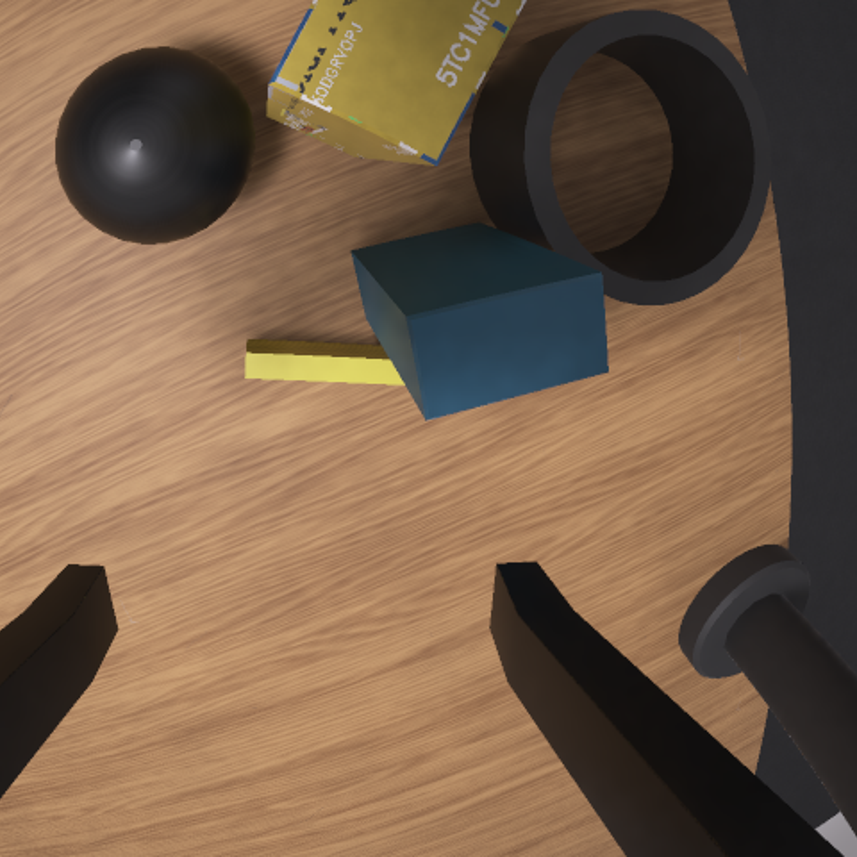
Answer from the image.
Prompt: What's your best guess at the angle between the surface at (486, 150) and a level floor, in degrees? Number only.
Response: 90

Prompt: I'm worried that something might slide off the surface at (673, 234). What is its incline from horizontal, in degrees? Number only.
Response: 90

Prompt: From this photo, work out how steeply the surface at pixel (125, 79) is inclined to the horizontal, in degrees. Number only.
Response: 39

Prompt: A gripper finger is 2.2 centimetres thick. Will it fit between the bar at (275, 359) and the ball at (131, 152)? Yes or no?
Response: Yes.

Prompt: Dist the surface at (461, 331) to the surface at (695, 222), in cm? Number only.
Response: 12.5

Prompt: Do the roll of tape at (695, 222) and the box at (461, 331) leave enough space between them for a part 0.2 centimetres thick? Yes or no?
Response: Yes.

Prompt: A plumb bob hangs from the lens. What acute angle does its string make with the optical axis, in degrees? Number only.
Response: 29

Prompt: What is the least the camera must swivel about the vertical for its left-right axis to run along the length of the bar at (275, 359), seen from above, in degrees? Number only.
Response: 9

